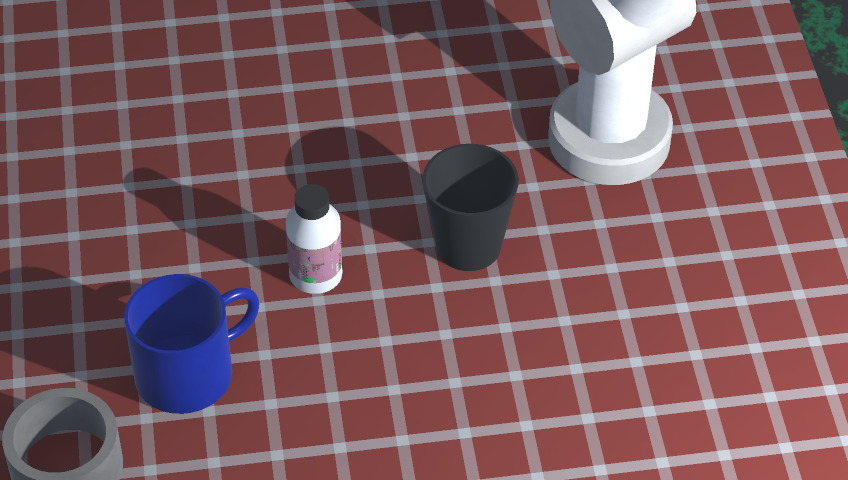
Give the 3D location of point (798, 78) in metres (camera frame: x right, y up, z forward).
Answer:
(0.366, 0.158, 2.090)

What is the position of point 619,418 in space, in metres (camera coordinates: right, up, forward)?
(0.167, -0.153, 1.828)

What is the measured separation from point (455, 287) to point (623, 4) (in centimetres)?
29.6

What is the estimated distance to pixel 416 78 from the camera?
6.851 ft

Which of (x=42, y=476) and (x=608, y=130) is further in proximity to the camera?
(x=608, y=130)

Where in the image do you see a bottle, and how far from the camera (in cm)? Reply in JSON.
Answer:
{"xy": [314, 241], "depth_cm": 185.9}

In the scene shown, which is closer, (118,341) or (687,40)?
(118,341)

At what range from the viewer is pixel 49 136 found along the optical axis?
80.18 inches

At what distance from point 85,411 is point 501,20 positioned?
0.620 m

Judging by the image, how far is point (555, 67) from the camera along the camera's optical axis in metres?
2.099

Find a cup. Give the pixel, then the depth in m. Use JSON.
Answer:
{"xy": [469, 191], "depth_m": 1.941}

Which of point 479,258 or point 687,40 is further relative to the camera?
point 687,40

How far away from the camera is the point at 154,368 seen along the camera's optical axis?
5.857ft

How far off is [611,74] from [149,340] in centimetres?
47.4

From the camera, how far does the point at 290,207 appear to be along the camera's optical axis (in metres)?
1.980

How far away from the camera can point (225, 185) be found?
199.7cm

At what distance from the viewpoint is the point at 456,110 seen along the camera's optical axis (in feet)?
6.761

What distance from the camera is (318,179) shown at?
200.3 centimetres

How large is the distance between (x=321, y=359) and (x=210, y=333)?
0.099 meters
